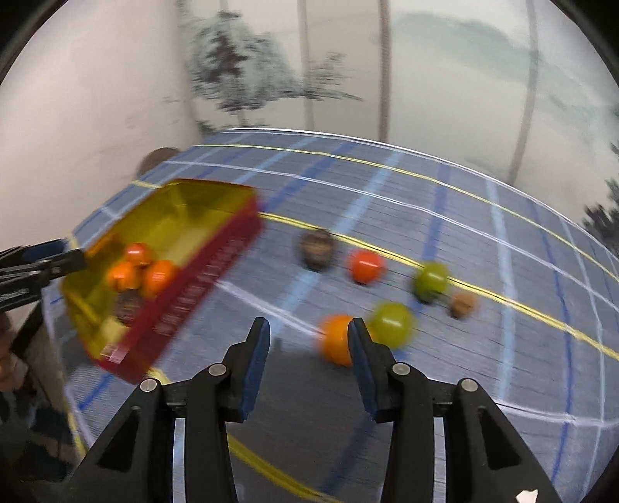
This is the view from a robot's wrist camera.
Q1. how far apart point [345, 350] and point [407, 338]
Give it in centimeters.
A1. 4.5 centimeters.

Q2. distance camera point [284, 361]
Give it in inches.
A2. 6.6 inches.

